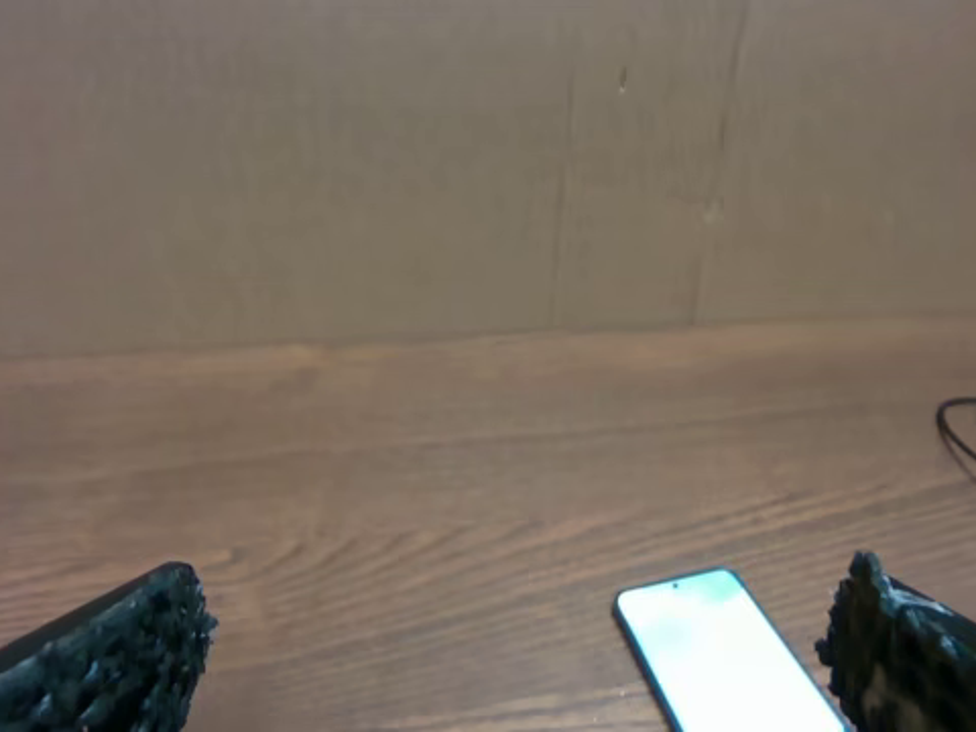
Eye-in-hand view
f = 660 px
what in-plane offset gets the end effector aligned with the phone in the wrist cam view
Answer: Correction is 3.8 inches to the right and 8.1 inches down.
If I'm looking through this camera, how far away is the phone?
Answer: The depth is 12.6 inches.
